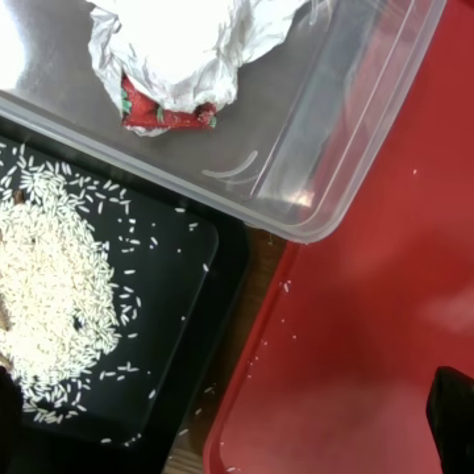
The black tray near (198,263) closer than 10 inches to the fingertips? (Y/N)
Y
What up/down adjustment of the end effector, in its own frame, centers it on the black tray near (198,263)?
2.7 inches down
